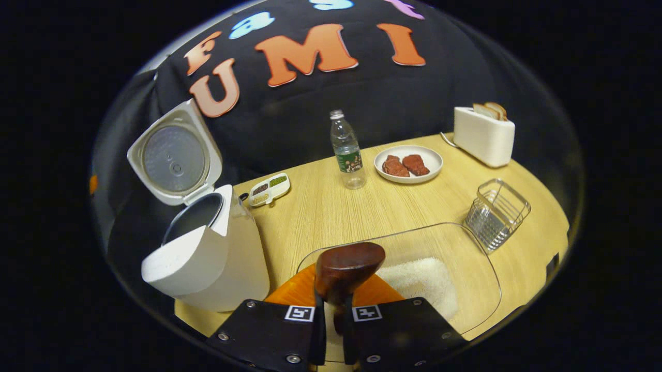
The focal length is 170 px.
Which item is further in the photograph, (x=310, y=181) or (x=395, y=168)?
(x=310, y=181)

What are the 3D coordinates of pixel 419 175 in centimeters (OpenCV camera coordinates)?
(23.2, -4.0, 39.4)

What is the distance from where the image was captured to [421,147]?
0.475m

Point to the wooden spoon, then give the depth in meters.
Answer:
[347, 268], 0.068 meters

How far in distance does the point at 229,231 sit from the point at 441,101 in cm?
91.7

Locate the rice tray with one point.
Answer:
(481, 268)

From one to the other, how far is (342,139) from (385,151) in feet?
0.713

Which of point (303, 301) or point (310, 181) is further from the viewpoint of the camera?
point (310, 181)

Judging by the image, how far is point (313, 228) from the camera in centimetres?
36.6

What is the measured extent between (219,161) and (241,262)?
10.19 inches

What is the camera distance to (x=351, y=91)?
0.552m

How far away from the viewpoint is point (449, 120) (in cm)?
60.0

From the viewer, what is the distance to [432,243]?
9.54 inches

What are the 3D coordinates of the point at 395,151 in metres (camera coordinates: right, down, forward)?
(0.212, -0.142, 0.515)

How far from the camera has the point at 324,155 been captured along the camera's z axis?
0.766 meters

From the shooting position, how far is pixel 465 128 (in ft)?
1.206

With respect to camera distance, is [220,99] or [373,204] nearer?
[373,204]

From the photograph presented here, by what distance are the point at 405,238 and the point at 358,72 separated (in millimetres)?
662

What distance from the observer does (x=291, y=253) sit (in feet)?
1.043
